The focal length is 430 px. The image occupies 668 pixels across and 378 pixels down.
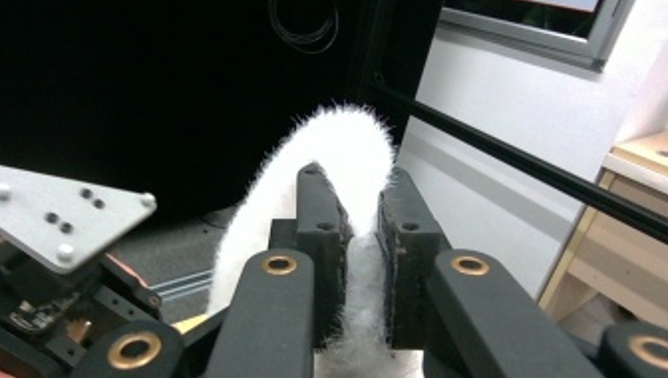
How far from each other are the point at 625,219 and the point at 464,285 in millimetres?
1037

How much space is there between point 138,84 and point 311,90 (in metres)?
0.618

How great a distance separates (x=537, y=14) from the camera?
122.5 cm

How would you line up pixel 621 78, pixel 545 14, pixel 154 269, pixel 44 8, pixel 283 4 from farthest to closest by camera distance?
pixel 154 269
pixel 283 4
pixel 545 14
pixel 621 78
pixel 44 8

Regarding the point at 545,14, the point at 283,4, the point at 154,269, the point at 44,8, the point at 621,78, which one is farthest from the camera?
the point at 154,269

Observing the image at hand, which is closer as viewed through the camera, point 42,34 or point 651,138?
point 42,34

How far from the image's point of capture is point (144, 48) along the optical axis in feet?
3.864

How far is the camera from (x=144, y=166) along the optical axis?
4.552ft

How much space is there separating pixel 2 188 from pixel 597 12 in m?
1.317

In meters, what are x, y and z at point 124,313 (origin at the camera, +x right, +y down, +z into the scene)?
(-0.112, 0.067, 0.229)

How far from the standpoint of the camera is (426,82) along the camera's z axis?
1592 mm

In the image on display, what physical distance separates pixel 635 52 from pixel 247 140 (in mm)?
1183

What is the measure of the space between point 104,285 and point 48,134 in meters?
1.153

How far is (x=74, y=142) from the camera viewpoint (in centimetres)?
120.9

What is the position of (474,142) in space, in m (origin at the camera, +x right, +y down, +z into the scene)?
(0.374, -0.126, 1.172)

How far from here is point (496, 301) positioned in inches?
2.49

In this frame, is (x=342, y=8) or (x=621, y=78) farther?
(x=342, y=8)

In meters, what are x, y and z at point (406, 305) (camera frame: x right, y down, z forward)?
(0.014, 0.022, 0.083)

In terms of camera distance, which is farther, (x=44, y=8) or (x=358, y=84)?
(x=358, y=84)

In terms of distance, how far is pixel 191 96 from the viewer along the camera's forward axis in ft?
4.427

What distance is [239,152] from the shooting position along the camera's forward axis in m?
1.589

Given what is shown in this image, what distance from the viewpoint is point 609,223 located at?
1.260 m

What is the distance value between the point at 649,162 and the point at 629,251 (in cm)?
26.4
